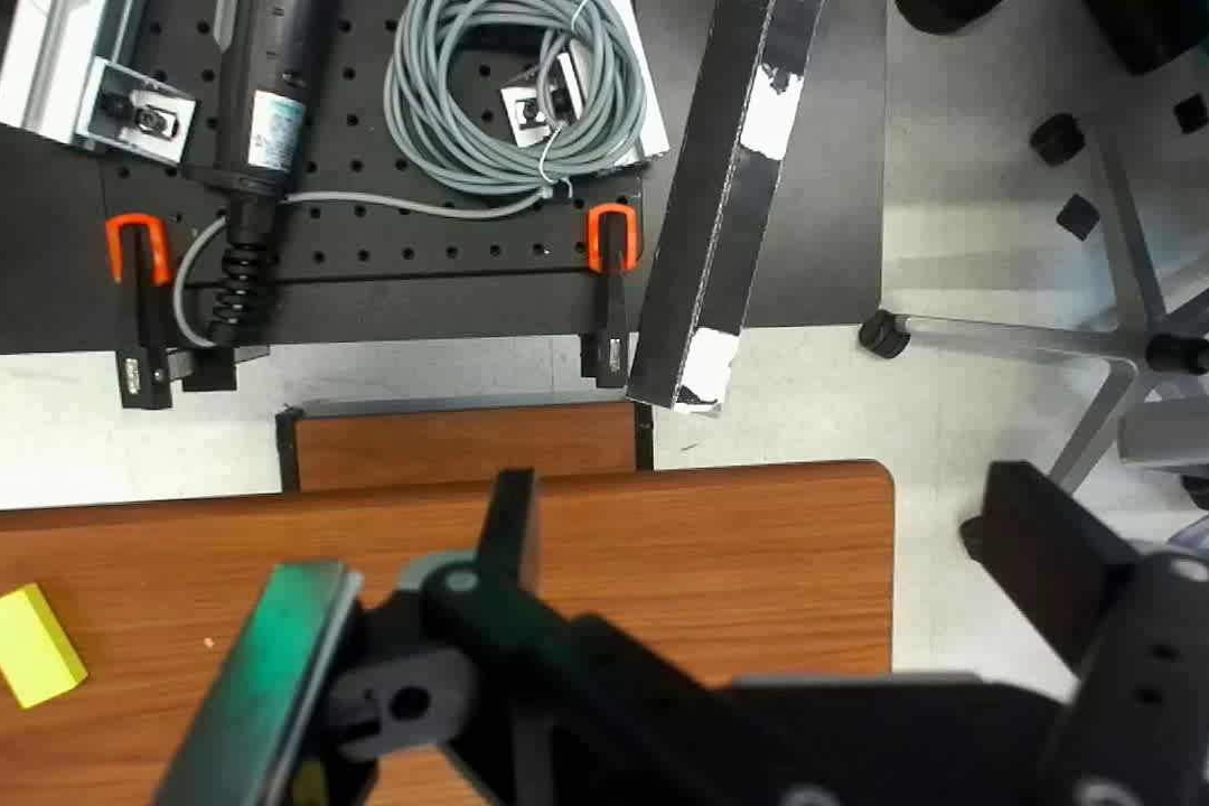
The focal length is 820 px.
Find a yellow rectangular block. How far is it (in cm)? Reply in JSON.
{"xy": [29, 647], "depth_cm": 43.4}
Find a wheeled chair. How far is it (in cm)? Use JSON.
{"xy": [1135, 337], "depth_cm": 122.4}
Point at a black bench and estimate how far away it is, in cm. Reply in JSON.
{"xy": [412, 308], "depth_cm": 49.4}
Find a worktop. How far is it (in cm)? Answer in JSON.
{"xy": [714, 559], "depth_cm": 49.7}
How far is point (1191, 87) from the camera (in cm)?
133.9
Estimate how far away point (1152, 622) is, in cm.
9.4
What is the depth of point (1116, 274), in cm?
123.8
